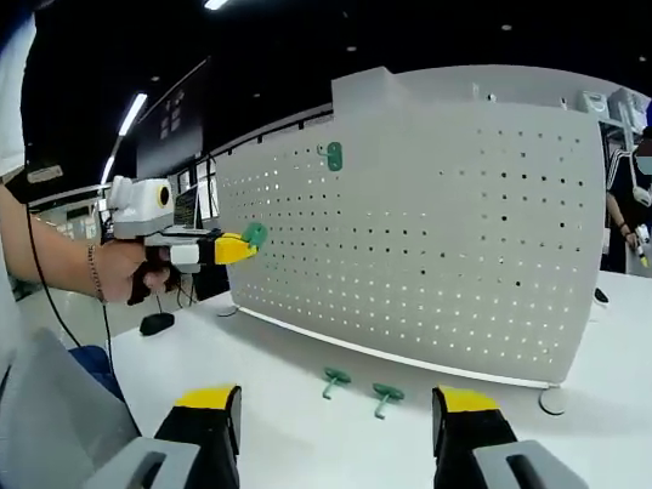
I'm checking: the spot at pixel (356, 296) further than 20 centimetres from the camera? Answer: yes
Tell me the distance between the spot at pixel (409, 363) and the spot at pixel (182, 421). Roughly is fine. Spell it out. Answer: thirty-seven centimetres
Camera distance of the spot at pixel (254, 129)? Roughly is fine. Spell it out. Answer: four hundred ten centimetres
Less than 1000 centimetres between the lens and the spot at pixel (282, 124)? Answer: yes
When you look at this picture and think about how far things are from the camera, which would you say is nearer, the spot at pixel (437, 171) or the spot at pixel (182, 421)? Answer: the spot at pixel (182, 421)
When you look at this picture and think about how far things are from the camera, which would you say is nearer, the spot at pixel (409, 363) or the spot at pixel (419, 147)? Answer: the spot at pixel (419, 147)
